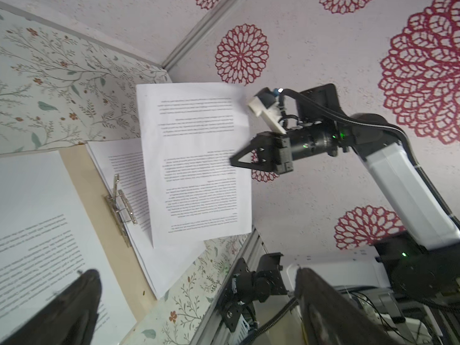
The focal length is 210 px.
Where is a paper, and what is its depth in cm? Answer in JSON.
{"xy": [193, 118], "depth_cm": 40.3}
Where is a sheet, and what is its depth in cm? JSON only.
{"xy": [117, 157], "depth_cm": 45.8}
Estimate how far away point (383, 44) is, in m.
0.605
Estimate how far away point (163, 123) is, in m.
0.389
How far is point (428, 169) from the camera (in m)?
0.597
